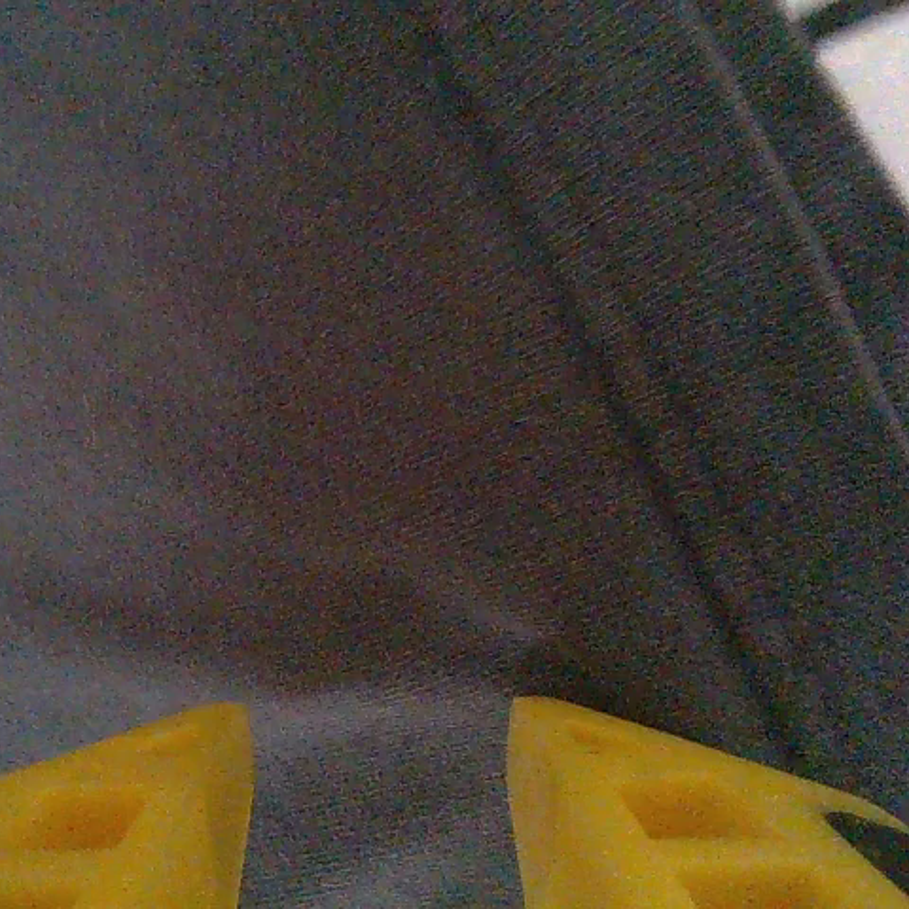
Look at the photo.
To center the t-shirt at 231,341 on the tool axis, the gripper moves 19 mm left and 43 mm up.
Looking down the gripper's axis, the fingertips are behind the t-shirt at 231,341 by 27 mm.
